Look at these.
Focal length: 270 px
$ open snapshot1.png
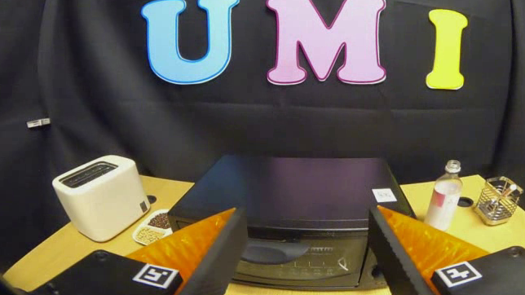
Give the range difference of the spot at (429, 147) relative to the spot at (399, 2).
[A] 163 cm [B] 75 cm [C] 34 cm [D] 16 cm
[D]
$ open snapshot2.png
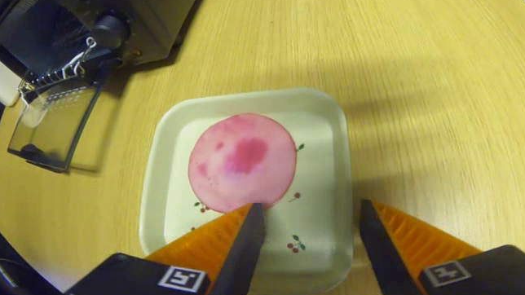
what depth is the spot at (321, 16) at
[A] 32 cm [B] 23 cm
[B]
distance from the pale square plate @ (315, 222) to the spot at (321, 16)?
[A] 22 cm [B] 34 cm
[A]
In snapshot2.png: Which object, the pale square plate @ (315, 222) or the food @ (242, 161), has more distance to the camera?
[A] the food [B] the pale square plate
[A]
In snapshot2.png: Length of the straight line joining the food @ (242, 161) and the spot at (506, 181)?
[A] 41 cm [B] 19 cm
[B]
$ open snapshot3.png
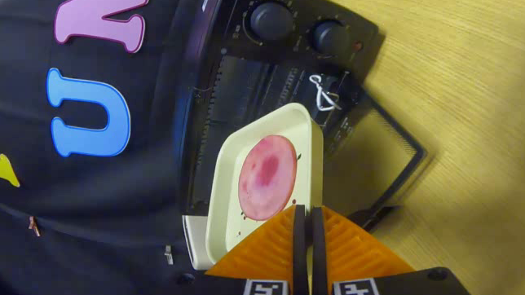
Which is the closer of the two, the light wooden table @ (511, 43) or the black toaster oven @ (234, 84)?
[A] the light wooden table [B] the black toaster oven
[A]
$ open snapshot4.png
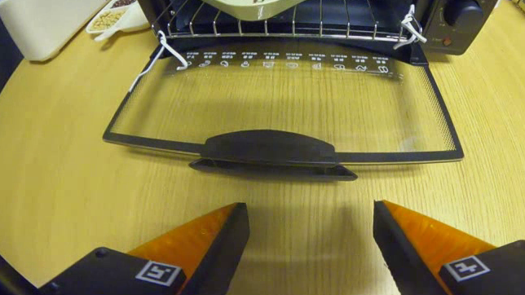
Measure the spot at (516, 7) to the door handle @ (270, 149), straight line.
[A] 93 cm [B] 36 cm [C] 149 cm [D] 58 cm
[D]
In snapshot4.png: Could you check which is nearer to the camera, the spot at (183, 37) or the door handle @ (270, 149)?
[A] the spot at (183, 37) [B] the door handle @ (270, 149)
[B]
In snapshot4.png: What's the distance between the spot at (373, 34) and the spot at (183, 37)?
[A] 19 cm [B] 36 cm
[A]
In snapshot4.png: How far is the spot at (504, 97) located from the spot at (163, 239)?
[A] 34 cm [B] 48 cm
[A]
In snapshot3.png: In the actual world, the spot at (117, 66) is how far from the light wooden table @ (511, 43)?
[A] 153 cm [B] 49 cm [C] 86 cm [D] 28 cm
[C]
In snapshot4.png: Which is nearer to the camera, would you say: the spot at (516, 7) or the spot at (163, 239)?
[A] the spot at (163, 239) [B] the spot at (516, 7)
[A]
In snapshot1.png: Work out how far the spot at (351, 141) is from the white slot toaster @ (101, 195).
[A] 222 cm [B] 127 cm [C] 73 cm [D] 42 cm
[C]
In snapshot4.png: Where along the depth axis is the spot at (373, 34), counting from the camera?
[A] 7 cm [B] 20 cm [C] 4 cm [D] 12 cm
[B]
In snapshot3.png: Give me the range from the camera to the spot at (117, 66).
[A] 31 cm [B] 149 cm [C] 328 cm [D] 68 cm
[D]
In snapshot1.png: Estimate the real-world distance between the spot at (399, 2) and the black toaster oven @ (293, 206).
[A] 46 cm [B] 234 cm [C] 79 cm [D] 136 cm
[C]
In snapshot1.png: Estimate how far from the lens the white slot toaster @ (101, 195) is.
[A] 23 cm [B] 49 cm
[B]
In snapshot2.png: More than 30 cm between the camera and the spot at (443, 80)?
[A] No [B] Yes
[A]
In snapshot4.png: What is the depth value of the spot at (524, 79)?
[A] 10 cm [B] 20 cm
[B]
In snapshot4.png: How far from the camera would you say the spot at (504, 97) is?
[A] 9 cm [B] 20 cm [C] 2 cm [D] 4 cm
[B]
